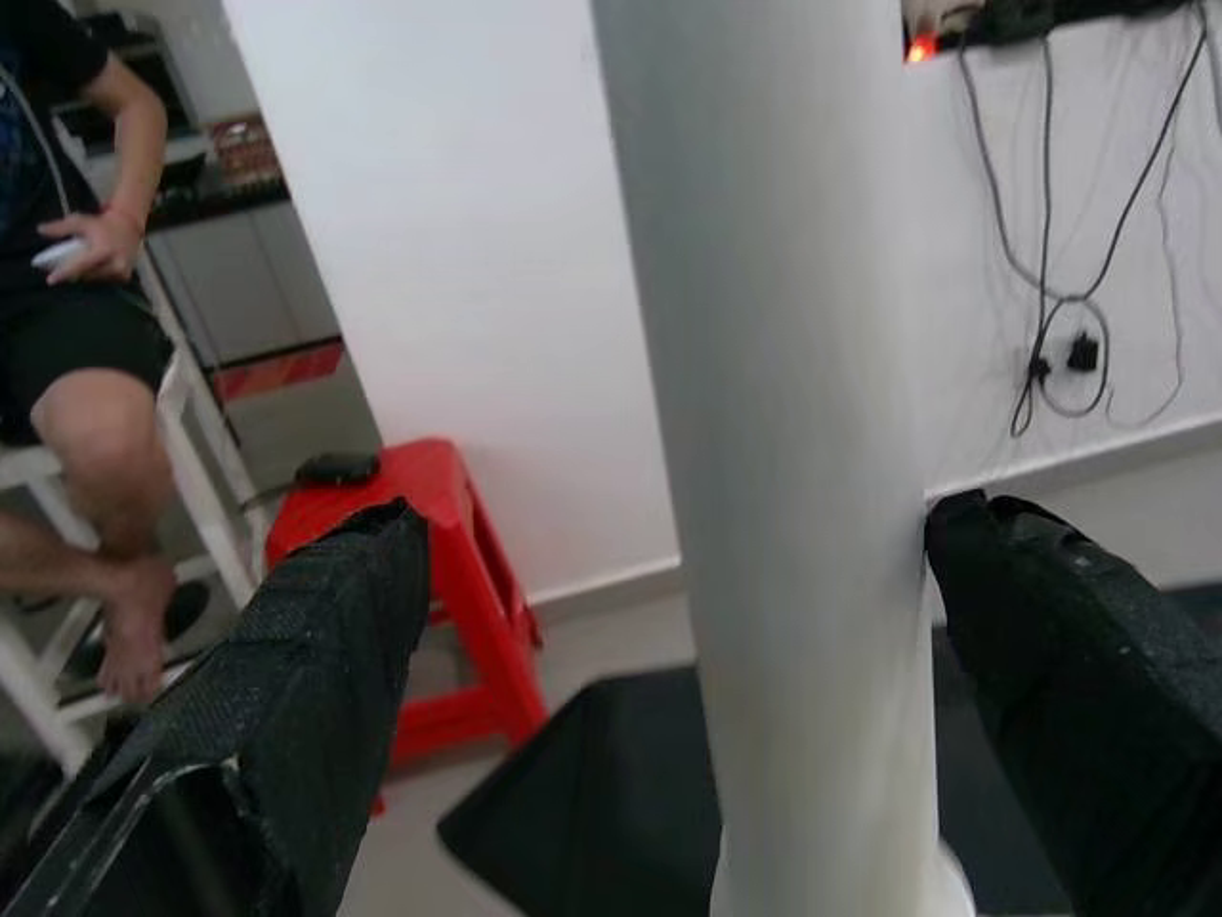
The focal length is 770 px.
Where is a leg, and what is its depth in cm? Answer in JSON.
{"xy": [781, 384], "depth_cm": 8.7}
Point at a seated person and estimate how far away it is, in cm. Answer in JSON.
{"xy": [75, 363], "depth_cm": 98.1}
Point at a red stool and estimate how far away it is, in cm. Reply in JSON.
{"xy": [455, 512], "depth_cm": 96.6}
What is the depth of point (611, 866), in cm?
21.2
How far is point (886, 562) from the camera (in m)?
0.097
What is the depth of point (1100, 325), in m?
1.256
